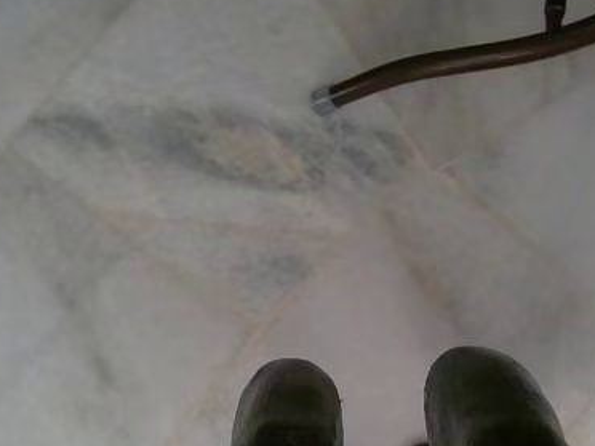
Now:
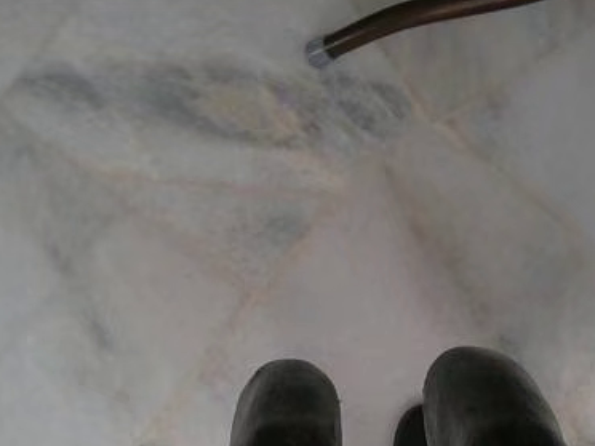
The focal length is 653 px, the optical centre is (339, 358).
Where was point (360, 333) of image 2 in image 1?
[360, 372]
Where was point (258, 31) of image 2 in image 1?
[265, 79]
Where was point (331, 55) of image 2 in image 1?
[336, 103]
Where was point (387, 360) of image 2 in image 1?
[387, 400]
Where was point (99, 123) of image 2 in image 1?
[108, 164]
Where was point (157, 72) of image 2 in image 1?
[166, 116]
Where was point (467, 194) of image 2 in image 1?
[466, 239]
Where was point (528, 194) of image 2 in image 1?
[524, 240]
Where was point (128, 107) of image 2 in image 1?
[137, 149]
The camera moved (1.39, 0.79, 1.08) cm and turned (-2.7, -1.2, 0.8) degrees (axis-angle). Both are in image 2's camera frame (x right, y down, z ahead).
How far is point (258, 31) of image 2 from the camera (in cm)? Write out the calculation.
Same point in image 1: (265, 79)
Lens distortion: small
Corrected for the turn = (265, 79) rotated by (2.7, 1.2, -0.8) degrees = (273, 44)
Disparity in x = 273 − 258 = 15 px
Pixels from centre = 273 − 339 = -66 px
Depth = (focal length × move right − pixels from centre × move ahead) / disparity = (653 × 1.39 − (-66) × 1.08) / 15 = (907.67 − (-71.28)) / 15 = 978.95 / 15 = 65.3 cm
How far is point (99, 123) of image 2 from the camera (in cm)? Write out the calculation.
Same point in image 1: (108, 164)
Lens distortion: small
Corrected for the turn = (108, 164) rotated by (2.7, 1.2, -0.8) degrees = (117, 135)
Disparity in x = 117 − 99 = 18 px
Pixels from centre = 117 − 339 = -222 px
Depth = (focal length × move right − pixels from centre × move ahead) / disparity = (653 × 1.39 − (-222) × 1.08) / 18 = (907.67 − (-239.76)) / 18 = 1147.43 / 18 = 63.7 cm
